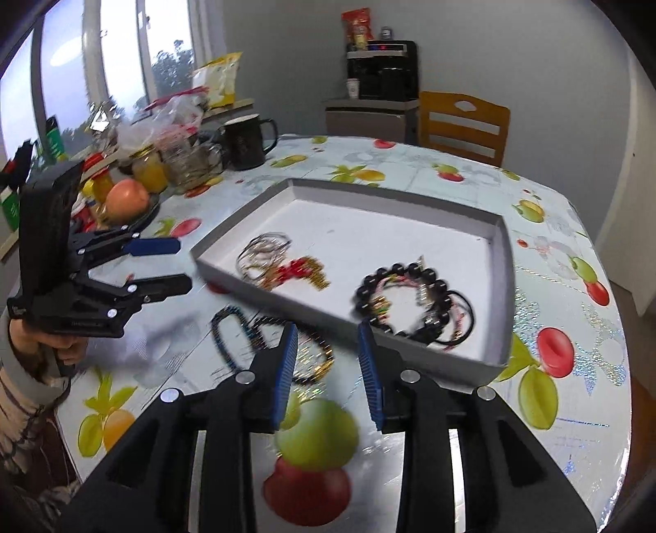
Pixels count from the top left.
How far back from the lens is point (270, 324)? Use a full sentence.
From where the picture was taken, point (270, 324) is about 20.6 cm away.
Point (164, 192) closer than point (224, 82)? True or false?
true
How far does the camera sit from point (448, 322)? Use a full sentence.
Looking through the camera, point (448, 322) is about 17.6 cm away.
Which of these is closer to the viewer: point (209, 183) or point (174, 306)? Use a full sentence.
In this photo, of point (209, 183) and point (174, 306), the one closer to the camera is point (174, 306).
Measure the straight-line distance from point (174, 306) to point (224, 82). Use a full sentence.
In the real scene, point (174, 306) and point (224, 82) are separated by 108.3 cm, point to point.
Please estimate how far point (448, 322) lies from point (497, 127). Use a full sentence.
distance from point (448, 322) to point (497, 127) is roughly 111.6 cm
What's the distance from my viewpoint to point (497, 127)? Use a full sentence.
Point (497, 127) lies at roughly 78.2 cm from the camera.
